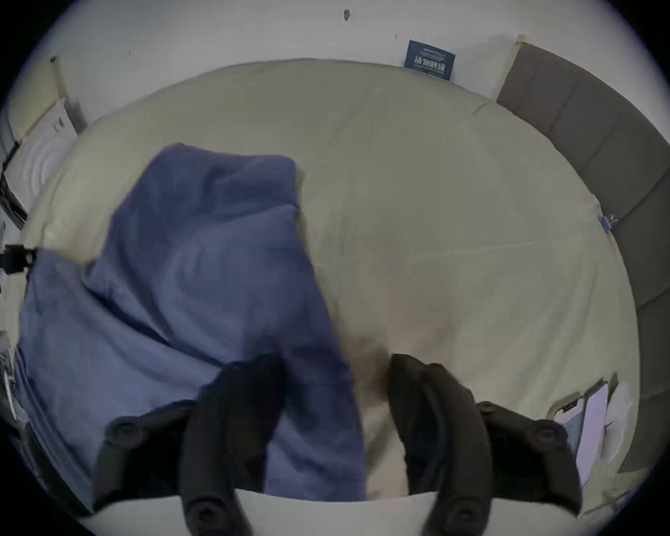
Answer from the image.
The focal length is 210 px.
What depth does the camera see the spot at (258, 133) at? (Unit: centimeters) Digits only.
19.8
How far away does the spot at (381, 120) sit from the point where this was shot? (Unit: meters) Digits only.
0.219
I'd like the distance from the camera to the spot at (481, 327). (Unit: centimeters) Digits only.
11.4
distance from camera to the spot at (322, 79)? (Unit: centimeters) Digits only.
31.4
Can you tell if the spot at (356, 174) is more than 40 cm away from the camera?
no
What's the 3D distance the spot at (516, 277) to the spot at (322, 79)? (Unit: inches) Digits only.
18.4
